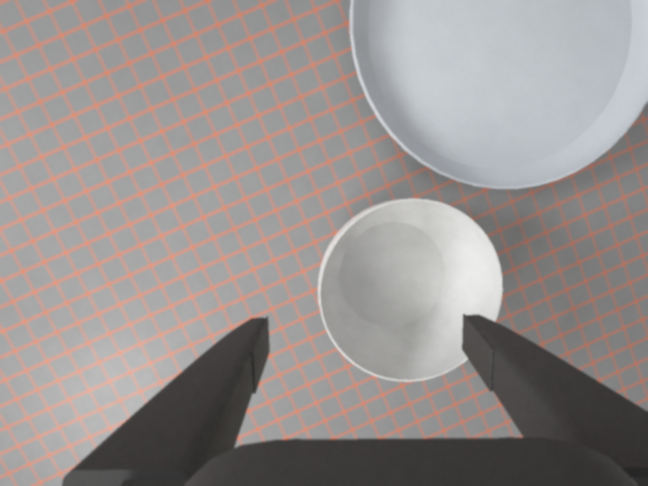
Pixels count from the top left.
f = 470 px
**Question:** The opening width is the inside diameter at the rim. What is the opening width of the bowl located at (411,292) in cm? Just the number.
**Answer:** 13.9

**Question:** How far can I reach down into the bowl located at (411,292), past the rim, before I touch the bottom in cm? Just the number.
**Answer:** 6.6

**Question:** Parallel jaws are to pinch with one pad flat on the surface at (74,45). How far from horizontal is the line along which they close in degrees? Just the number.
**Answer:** 90

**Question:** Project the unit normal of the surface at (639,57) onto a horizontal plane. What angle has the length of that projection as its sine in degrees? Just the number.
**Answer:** 37

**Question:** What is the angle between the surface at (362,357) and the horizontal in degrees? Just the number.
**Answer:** 83

